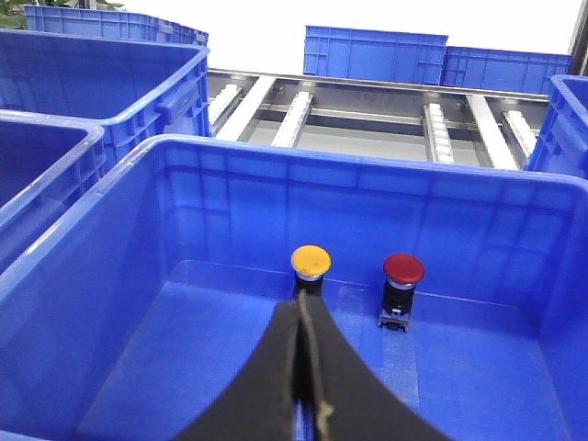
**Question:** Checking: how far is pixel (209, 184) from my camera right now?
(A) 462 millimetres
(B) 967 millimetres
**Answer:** A

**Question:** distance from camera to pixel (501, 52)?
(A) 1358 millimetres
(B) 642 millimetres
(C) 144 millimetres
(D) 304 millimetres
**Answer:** A

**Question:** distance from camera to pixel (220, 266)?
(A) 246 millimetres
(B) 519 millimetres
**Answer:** B

